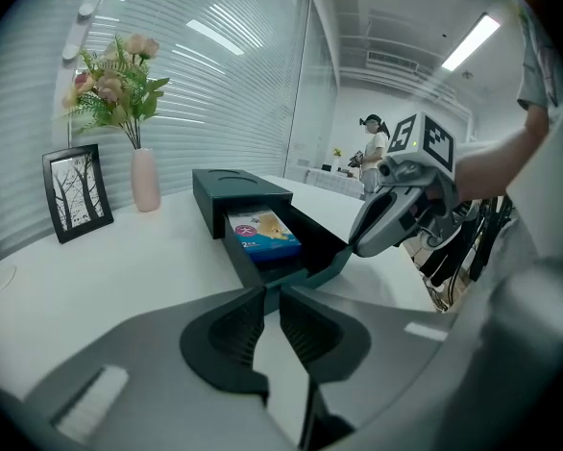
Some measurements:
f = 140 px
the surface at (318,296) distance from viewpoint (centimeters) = 8.5
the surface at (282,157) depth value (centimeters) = 93.9
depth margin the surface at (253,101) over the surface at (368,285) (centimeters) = 30.9
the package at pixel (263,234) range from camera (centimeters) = 18.9
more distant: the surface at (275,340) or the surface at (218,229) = surface at (218,229)
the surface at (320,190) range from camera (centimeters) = 69.8
